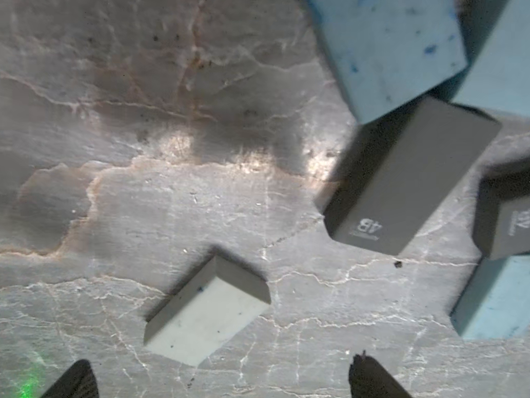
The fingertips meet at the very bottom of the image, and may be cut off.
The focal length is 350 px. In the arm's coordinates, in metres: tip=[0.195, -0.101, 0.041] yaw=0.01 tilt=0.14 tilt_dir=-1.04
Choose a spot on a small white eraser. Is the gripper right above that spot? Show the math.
Small white eraser: pixel (220, 301)
Spot straight below the gripper: (219, 303)
Offset right in the image ≈ 0.001 m
Offset up in the image ≈ 0.001 m
Image right, in the arm's axes = (cos(yaw), sin(yaw)) = (cos(0.01), sin(0.01)) = (1.000, 0.010)
Image up, in the arm's axes = (-sin(yaw), cos(yaw)) = (-0.010, 1.000)
Move = offset right × image right + offset up × image up = 0.001 × (1.000, 0.010) + 0.001 × (-0.010, 1.000) = (0.001, 0.001) m
New position = tip + move = (0.195, -0.101) + (0.001, 0.001) = (0.196, -0.100) m
Length of the move = √(0.001² + 0.001²) = 0.001 m
Lined up (within 0.02 m)? 0.001 < 0.02, so yes
